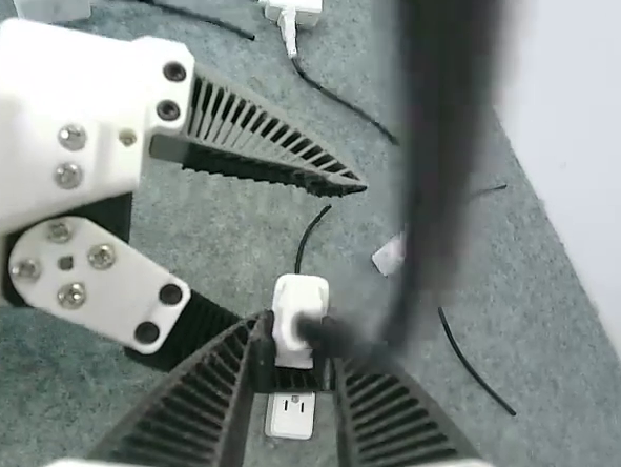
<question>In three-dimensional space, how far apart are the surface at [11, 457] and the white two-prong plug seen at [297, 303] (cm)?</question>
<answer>25.5 centimetres.</answer>
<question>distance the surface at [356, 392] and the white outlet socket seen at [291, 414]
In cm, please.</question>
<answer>24.6 centimetres.</answer>
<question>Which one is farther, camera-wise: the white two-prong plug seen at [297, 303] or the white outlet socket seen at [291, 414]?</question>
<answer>The white outlet socket.</answer>
